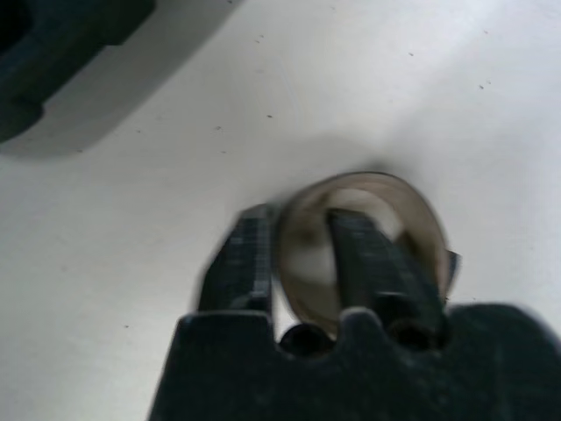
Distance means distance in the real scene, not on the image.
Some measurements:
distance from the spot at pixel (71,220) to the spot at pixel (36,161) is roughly 1.9 centimeters
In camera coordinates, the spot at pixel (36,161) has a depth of 9.9 centimeters.
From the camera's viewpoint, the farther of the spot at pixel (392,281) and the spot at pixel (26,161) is the spot at pixel (26,161).
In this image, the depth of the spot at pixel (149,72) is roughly 10.2 centimeters.
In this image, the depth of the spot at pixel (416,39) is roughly 11.2 centimeters.
